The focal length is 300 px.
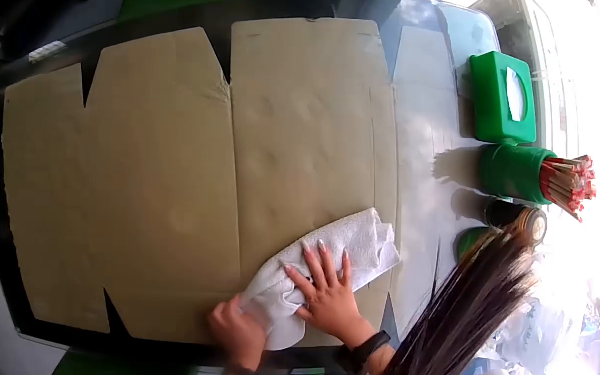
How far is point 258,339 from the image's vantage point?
1.533ft

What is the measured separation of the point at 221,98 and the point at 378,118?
25.4 centimetres

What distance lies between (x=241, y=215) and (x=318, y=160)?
15.5 cm

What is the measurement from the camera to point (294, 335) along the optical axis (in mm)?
488

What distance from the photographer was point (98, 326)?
0.477 metres

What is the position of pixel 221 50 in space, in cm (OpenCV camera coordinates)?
(-11.8, -22.9, 45.3)

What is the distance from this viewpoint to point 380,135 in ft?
1.593

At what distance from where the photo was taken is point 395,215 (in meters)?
0.503

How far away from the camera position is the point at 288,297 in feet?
1.495

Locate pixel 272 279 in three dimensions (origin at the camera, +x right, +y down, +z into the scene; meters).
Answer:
(-0.040, 0.144, 0.462)

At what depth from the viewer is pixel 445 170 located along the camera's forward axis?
657mm

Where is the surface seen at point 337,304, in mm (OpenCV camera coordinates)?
(65, 179, 451)

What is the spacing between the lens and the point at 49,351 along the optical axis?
1.208 metres

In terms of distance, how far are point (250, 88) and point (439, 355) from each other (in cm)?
43.7

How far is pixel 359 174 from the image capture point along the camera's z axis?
1.603ft
